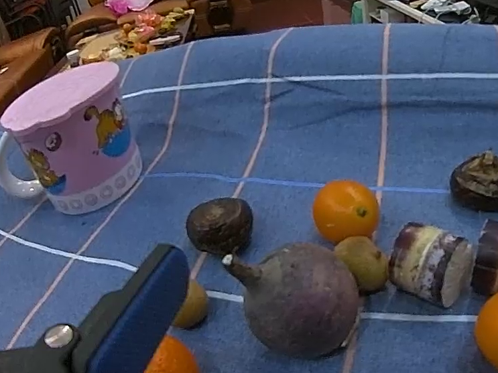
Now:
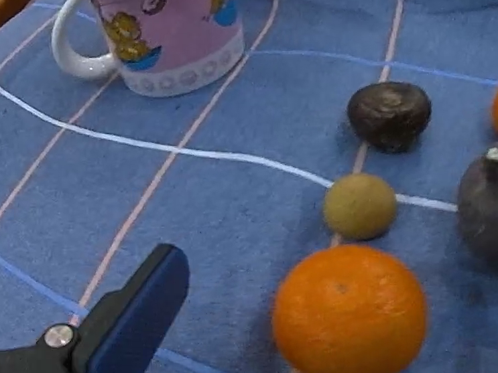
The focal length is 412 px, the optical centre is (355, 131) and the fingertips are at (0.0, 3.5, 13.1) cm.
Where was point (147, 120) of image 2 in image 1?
[61, 233]
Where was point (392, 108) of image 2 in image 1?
[210, 223]
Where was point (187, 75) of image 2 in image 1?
[90, 197]
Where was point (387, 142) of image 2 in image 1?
[213, 250]
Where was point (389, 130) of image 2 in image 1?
[208, 241]
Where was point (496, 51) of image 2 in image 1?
[348, 155]
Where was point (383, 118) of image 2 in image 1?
[202, 231]
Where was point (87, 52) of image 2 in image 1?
[22, 177]
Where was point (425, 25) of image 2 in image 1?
[286, 139]
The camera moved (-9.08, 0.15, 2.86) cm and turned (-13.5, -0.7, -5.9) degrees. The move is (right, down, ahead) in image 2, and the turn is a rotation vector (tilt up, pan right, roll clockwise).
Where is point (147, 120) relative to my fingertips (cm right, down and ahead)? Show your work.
Same point in image 1: (61, 233)
Lens distortion: too large to triangulate
Depth ≈ 21.1 cm
Right of the camera ≈ -11.7 cm
Down from the camera ≈ -0.6 cm
Offset = (right, down, depth) - fingertips = (-11.7, -0.6, 21.1) - (0.0, 3.5, 13.1) = (-11.7, -4.1, 8.0) cm
Between the fingers? no
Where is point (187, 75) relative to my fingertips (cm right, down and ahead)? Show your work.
Same point in image 1: (90, 197)
Lens distortion: too large to triangulate
Depth ≈ 22.2 cm
Right of the camera ≈ -9.7 cm
Down from the camera ≈ -3.2 cm
Offset = (right, down, depth) - fingertips = (-9.7, -3.2, 22.2) - (0.0, 3.5, 13.1) = (-9.7, -6.7, 9.1) cm
Between the fingers? no
